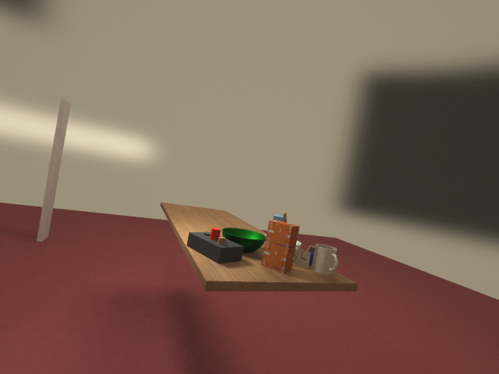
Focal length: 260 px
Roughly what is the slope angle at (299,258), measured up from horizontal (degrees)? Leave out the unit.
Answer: 70
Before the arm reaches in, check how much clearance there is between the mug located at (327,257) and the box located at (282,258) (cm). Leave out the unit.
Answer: 11.6
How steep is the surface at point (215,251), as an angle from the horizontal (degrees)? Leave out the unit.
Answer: 89
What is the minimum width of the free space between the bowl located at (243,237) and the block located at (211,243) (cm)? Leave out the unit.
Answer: 1.4
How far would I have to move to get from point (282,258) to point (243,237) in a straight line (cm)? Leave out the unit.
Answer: 32.2
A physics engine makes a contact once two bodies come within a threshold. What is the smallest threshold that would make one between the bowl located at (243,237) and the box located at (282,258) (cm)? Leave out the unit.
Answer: 6.3
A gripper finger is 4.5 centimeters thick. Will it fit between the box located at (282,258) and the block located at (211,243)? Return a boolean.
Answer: true
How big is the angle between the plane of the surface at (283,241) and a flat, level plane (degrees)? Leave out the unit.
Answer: 90
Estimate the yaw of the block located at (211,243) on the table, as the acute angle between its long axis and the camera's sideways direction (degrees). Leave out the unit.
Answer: 45
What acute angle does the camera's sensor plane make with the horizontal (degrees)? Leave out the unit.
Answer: 89
